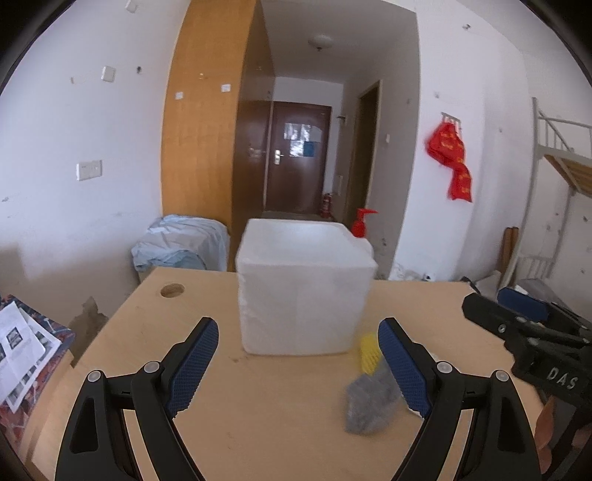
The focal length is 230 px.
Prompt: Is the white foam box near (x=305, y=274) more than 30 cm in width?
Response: No

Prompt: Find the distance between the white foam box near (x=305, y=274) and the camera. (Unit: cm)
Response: 26.5 cm

